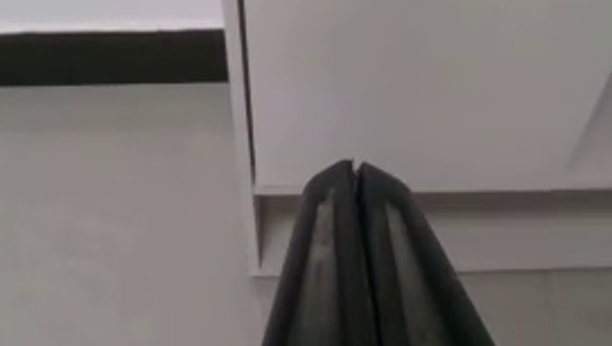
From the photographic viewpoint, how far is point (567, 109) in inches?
20.79

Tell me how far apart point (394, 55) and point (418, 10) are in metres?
0.04

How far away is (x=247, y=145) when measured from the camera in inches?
20.80

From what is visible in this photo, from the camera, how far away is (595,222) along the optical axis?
70.5 cm

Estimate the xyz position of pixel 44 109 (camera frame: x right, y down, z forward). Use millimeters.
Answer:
(-282, -66, 790)

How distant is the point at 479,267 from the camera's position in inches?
26.92

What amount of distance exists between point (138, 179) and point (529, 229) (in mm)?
384

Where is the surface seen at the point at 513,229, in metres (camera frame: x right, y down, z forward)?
(0.194, 0.055, 0.697)

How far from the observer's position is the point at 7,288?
66.7 centimetres

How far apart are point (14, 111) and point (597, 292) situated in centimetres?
61.7

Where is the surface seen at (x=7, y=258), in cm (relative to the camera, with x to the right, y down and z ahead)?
(-28.1, 8.2, 68.4)

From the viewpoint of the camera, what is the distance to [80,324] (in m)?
0.65

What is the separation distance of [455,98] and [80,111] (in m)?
0.44

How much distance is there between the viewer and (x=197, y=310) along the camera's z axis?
65.9 cm

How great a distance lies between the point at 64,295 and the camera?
66.4cm

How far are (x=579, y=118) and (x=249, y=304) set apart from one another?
322 millimetres

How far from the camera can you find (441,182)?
0.58 m
